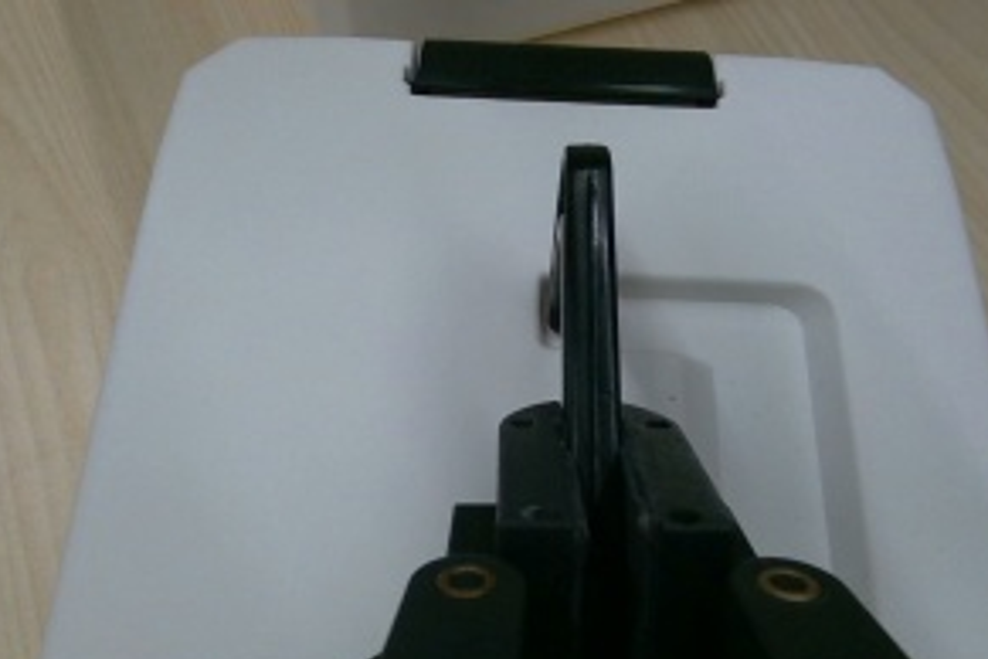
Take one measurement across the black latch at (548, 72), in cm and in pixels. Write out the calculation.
Real size ≈ 6.3 cm
Opposite edges: (409, 67), (718, 79)
Size in pixels = √((718 - 409)² + (79 - 67)²) = 309 px
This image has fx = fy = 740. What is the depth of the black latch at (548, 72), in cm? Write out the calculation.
Distance = focal length × real size / size in pixels = 740 × 6.3 / 309 = 15.1 cm
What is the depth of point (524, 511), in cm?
7.6
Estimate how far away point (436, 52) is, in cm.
14.6
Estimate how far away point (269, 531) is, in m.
0.11
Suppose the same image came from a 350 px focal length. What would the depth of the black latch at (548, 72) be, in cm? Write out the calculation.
Distance = focal length × real size / size in pixels = 350 × 6.3 / 309 = 7.1 cm
